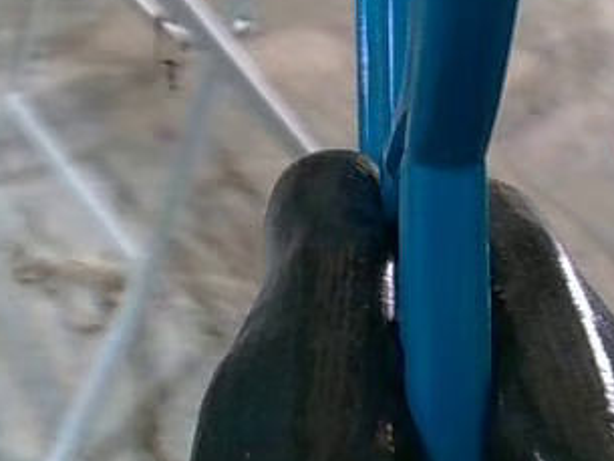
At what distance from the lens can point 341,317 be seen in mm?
65

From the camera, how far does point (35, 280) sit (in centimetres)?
98.9

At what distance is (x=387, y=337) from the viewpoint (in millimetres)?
65

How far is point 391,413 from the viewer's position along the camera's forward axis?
0.06 m

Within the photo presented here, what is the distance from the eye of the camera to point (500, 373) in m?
0.06

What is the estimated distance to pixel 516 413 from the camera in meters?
0.06

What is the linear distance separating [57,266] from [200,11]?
1.590 ft

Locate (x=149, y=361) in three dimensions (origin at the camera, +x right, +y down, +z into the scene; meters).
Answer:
(-0.168, 0.140, 0.919)

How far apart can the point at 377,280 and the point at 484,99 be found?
1.8 cm

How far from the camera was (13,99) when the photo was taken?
0.97 metres

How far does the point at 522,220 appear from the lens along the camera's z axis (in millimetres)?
73

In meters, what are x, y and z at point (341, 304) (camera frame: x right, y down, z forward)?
(0.003, 0.006, 0.065)

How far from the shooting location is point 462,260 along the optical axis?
0.06 m

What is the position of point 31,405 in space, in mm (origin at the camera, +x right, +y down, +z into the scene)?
(-284, 179, 888)
